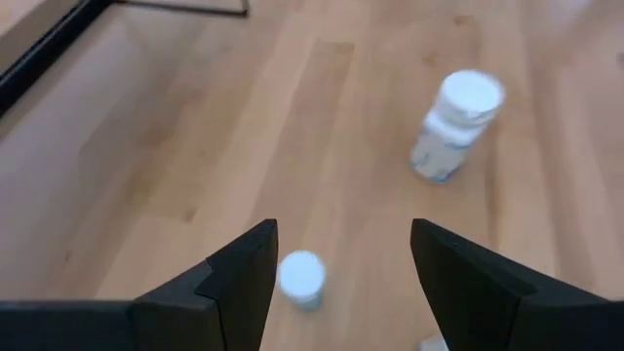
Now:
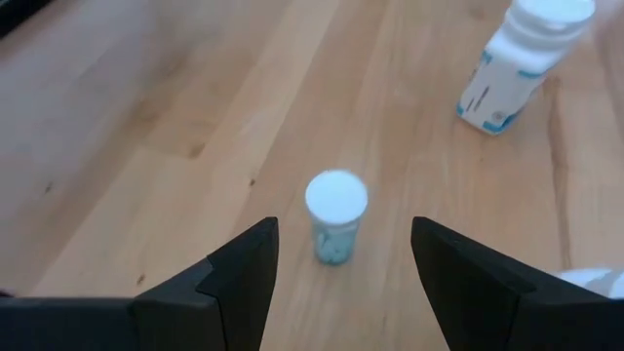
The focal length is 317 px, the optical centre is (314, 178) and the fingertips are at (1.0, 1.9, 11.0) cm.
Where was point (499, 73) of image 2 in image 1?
[436, 144]
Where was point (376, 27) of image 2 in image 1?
[343, 78]
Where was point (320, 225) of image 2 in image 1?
[291, 298]
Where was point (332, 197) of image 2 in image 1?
[300, 275]
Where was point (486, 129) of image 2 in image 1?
[433, 180]
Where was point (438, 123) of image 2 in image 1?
[395, 175]
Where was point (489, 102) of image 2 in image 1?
[432, 162]
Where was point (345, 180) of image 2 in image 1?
[308, 261]
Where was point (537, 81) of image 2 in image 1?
[466, 150]
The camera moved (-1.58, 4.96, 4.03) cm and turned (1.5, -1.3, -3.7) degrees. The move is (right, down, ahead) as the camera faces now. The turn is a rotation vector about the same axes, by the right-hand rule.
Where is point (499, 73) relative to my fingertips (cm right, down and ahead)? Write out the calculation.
Same point in image 1: (436, 144)
Lens distortion: small
With the camera's turn undone = (436, 144) rotated by (-1.5, 1.3, 3.7) degrees = (446, 160)
Shift in y = 160 - 73 = 87 px
Pixels from centre = 160 - 178 = -18 px
Depth = (focal length × move down - pixels from centre × move ahead) / shift = (317 × 4.96 - (-18) × 4.03) / 87 = (1572.32 - (-72.54)) / 87 = 1644.86 / 87 = 18.9 cm
Right of the camera ≈ 11.2 cm
Down from the camera ≈ -6.3 cm
From the fingertips = (right, down, depth) - fingertips = (11.2, -6.3, 18.9) - (1.0, 1.9, 11.0) = (10.2, -8.2, 7.9) cm
Between the fingers? no
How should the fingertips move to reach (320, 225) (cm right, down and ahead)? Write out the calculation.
Same point in image 1: (291, 298)
Lens distortion: small
With the camera's turn undone = (291, 298) rotated by (-1.5, 1.3, 3.7) degrees = (290, 306)
Shift in y = 306 - 225 = 81 px
Pixels from centre = 306 - 178 = 128 px
Depth = (focal length × move down - pixels from centre × move ahead) / shift = (317 × 4.96 - 128 × 4.03) / 81 = (1572.32 - 515.84) / 81 = 1056.48 / 81 = 13.0 cm
Right of the camera = (x - centre x) × depth / focal length = (320 - 314) × 13.0 / 317 = 0.2 cm
Down from the camera = (y - centre y) × depth / focal length = (225 - 178) × 13.0 / 317 = 1.9 cm
From the fingertips = (right, down, depth) - fingertips = (0.2, 1.9, 13.0) - (1.0, 1.9, 11.0) = (-0.8, 0.0, 2.0) cm
Between the fingers? no
